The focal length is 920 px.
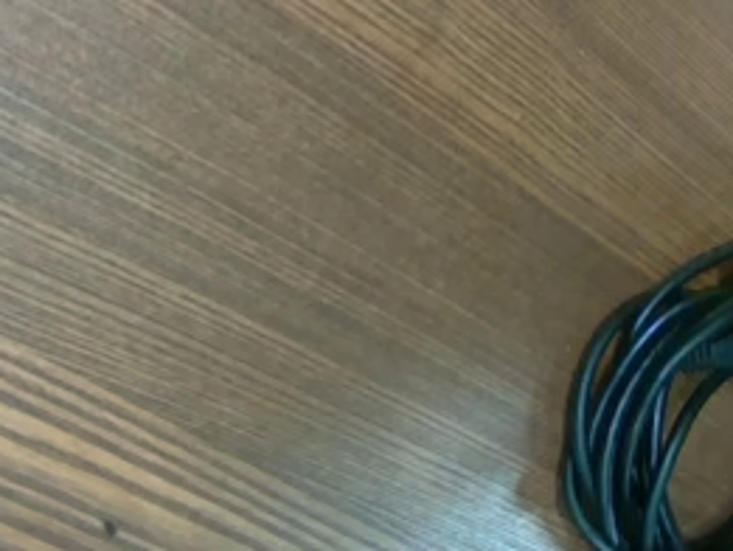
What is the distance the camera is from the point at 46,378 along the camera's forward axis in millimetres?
244

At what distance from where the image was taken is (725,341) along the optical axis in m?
0.311

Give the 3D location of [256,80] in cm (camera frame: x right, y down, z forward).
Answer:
(-3.1, -5.5, 26.4)

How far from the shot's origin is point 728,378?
33.5 centimetres

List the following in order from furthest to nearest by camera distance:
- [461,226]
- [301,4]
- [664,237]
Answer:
[664,237]
[461,226]
[301,4]

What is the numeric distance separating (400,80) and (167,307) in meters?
0.098

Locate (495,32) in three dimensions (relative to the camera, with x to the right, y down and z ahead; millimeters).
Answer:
(41, -76, 295)

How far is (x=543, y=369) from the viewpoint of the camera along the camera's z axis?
313mm

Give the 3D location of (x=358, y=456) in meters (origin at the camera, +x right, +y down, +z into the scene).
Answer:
(-0.003, 0.057, 0.285)

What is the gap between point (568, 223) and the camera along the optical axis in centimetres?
31.3

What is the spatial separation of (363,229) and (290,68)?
51mm

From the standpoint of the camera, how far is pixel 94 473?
25.1cm

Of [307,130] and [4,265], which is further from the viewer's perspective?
[307,130]

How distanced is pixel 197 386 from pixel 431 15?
0.434 ft

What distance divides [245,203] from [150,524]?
0.316ft

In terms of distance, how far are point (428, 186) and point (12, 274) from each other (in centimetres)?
12.5

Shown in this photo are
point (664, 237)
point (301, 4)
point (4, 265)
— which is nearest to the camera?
point (4, 265)

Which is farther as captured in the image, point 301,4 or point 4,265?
point 301,4

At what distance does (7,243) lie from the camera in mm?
238

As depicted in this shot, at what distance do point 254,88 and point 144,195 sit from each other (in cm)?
4.4

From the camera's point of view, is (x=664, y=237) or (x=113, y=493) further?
(x=664, y=237)

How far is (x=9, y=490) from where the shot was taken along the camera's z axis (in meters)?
0.242

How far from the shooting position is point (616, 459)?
0.308 m
